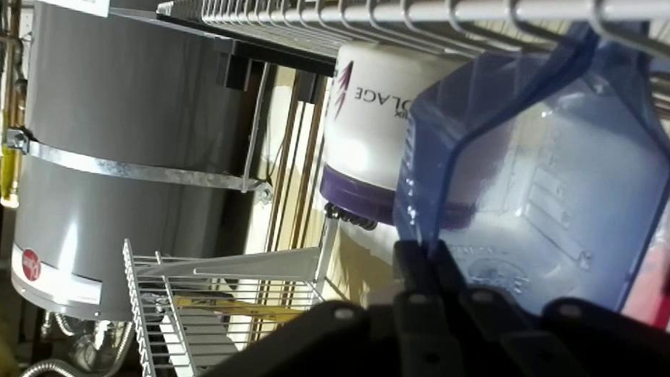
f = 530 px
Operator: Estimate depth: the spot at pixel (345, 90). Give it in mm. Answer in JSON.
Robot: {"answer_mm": 276}
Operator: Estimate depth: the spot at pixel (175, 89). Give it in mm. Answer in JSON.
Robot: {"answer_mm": 1162}
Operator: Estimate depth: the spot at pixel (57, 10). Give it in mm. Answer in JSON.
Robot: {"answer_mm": 1085}
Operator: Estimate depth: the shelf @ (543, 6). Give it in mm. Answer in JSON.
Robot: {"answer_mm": 128}
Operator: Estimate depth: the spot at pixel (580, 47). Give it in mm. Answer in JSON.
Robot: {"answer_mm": 144}
